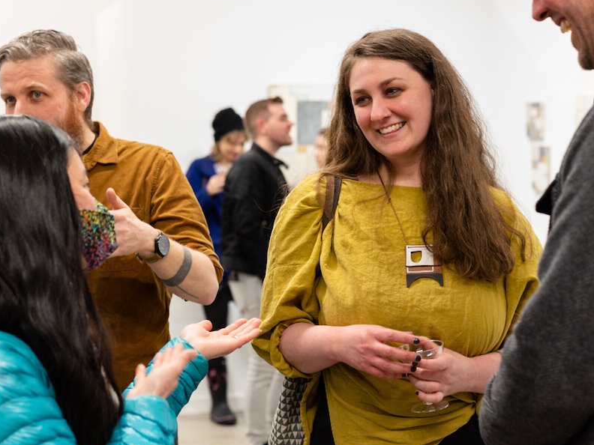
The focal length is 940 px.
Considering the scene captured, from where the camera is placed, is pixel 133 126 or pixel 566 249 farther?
pixel 133 126

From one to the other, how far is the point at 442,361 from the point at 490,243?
30 cm

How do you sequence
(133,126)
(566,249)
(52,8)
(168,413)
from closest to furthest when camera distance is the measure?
(566,249), (168,413), (133,126), (52,8)

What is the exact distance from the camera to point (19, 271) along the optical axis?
1400mm

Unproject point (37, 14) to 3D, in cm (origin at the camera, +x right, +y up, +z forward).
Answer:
(-254, 204, 929)

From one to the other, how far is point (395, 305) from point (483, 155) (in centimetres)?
48

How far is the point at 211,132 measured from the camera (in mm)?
6425

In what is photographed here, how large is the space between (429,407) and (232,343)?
1.69 ft

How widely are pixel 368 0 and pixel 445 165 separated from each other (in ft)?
15.8

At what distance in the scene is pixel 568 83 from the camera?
5.82 m

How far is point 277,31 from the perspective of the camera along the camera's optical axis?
259 inches

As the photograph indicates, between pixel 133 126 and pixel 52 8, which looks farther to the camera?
pixel 52 8

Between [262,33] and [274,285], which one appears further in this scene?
[262,33]

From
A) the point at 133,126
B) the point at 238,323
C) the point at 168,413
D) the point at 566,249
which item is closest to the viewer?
the point at 566,249

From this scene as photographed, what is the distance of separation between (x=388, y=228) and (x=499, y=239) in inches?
9.7

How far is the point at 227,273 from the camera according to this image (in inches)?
221

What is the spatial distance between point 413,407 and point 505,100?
196 inches

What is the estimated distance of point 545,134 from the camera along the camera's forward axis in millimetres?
6212

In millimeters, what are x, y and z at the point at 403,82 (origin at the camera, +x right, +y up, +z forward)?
(243, 320, 2136)

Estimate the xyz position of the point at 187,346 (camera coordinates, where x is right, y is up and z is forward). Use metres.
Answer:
(-0.20, -0.22, 1.70)

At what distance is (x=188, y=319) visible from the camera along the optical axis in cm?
630

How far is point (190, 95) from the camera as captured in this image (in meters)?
6.37

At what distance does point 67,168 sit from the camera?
1.51 metres
